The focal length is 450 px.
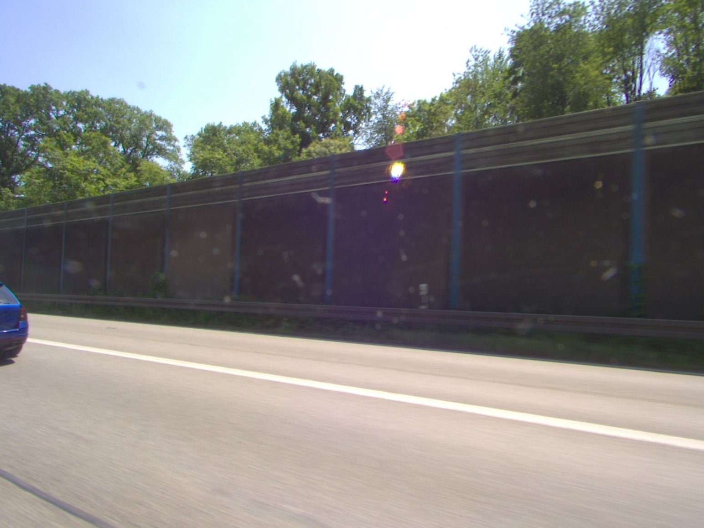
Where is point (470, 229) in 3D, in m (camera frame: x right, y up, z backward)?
(2.99, 0.84, -11.23)

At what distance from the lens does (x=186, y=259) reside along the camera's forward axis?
1725 centimetres

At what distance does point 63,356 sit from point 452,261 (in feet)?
28.5

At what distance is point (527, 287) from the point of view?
10.3 meters

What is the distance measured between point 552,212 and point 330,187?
6.47m

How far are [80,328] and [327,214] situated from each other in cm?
785

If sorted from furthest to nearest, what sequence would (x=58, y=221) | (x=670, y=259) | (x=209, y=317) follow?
1. (x=58, y=221)
2. (x=209, y=317)
3. (x=670, y=259)

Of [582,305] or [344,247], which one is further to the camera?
[344,247]

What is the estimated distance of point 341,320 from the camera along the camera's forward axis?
40.4 feet

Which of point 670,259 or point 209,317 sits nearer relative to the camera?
point 670,259

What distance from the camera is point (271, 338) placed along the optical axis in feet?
36.2

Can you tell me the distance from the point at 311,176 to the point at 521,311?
750 cm

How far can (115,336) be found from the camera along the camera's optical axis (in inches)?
447

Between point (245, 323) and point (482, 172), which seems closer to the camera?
point (482, 172)

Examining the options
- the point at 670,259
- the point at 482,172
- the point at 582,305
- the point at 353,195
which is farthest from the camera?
the point at 353,195

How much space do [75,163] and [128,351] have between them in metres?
44.7

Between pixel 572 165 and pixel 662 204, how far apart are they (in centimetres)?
196

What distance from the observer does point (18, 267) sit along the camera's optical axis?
973 inches

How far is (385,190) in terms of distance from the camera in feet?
41.4

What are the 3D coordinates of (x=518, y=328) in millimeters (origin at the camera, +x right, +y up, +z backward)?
(3438, -1283, -9123)

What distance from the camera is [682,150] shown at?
29.0 ft

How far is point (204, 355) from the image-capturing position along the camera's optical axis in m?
8.62

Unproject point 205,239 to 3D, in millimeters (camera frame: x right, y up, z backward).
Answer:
(-5383, 885, -16690)
